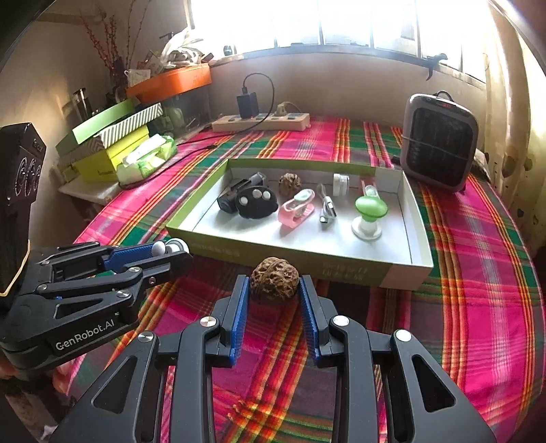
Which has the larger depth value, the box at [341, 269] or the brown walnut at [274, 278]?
That's the box.
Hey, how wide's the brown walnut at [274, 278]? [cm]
Roughly 2.7 centimetres.
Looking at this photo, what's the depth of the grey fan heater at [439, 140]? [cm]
Around 19.7 centimetres.
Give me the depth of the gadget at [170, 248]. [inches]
Estimated at 5.5 inches.
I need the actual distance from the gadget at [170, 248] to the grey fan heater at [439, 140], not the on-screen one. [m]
Looks like 0.333 metres.
